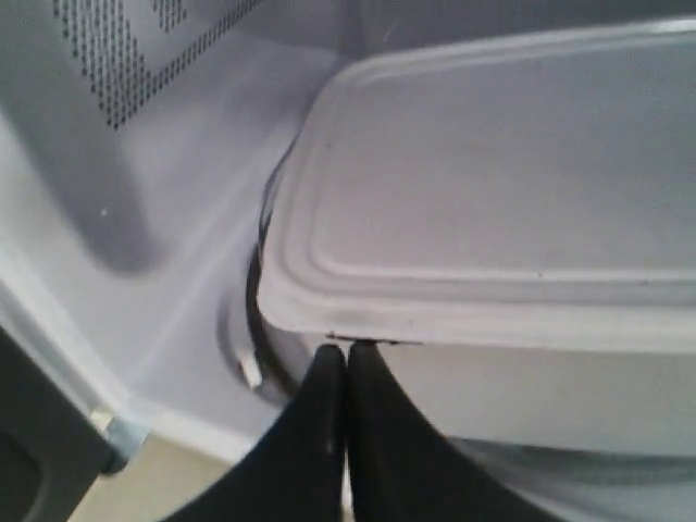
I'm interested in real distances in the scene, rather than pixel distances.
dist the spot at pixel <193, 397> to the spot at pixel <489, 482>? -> roughly 0.154 meters
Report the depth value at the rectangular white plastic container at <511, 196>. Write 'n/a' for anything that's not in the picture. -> Around 0.151 meters.
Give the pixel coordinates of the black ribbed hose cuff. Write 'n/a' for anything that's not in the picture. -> n/a
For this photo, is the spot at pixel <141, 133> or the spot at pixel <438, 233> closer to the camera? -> The spot at pixel <438, 233> is the nearer one.
